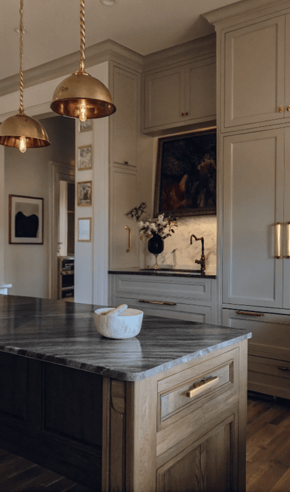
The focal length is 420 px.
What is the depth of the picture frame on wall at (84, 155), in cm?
442.6
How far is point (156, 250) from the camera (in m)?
4.46
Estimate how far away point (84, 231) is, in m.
4.44
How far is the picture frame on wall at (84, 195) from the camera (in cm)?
443.8
